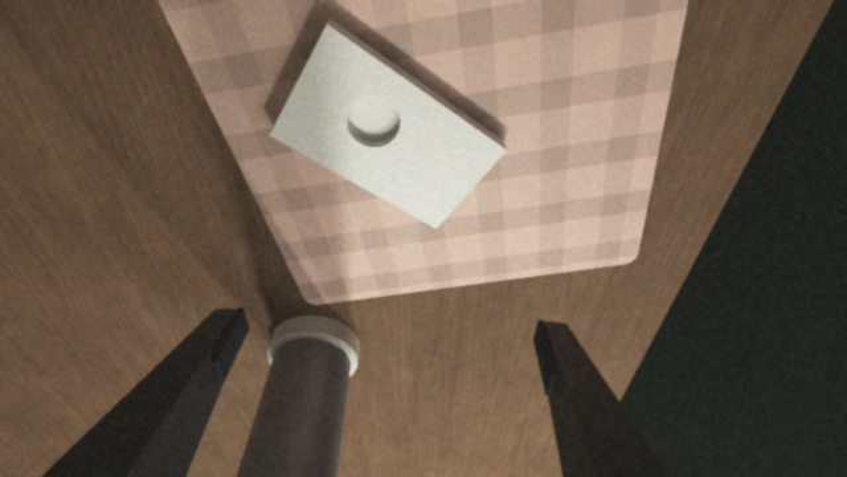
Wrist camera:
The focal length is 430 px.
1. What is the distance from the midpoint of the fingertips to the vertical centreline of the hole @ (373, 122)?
0.027 meters
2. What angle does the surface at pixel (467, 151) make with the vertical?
90°
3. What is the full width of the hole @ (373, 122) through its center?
0.036 meters
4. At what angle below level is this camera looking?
52°
